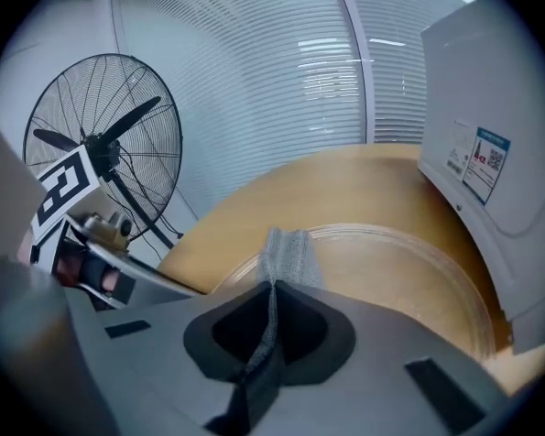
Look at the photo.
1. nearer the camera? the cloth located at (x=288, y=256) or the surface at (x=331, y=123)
the cloth located at (x=288, y=256)
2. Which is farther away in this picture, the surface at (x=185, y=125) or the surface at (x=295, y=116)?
the surface at (x=185, y=125)
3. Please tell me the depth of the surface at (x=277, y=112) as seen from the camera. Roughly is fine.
45 cm
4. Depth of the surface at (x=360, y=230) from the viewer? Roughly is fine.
14 cm
